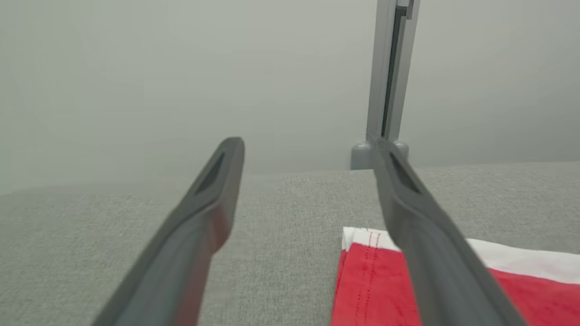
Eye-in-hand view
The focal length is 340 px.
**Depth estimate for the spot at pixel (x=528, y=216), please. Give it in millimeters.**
269 millimeters.

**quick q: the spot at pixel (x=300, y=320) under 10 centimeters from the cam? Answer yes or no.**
No.

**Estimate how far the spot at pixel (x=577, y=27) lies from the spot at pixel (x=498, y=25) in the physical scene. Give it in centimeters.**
About 14.0 centimeters.

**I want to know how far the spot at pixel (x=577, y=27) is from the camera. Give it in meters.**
Around 0.494 meters.

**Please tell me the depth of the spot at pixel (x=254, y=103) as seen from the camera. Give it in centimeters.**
Somewhere near 58.6 centimeters.

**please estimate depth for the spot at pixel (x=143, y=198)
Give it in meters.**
It's about 0.339 meters away.

